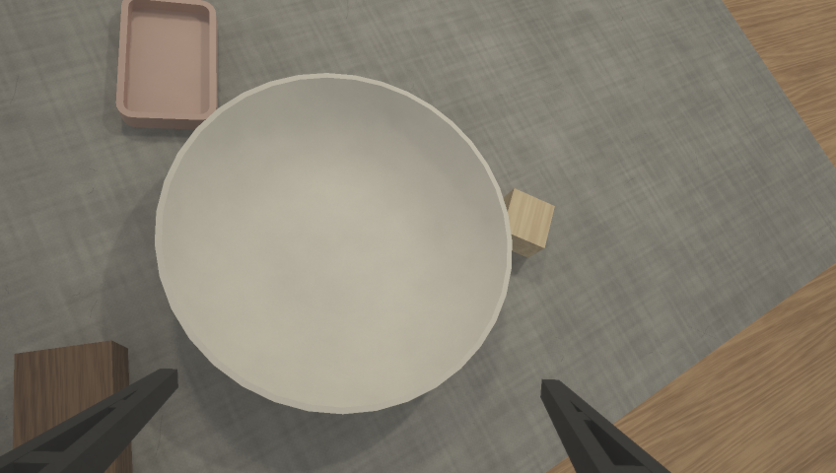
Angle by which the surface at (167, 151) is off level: 0°
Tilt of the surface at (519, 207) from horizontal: 0°
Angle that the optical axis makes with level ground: 66°
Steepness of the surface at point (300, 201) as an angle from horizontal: 0°
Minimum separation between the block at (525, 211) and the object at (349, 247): 1.3 centimeters
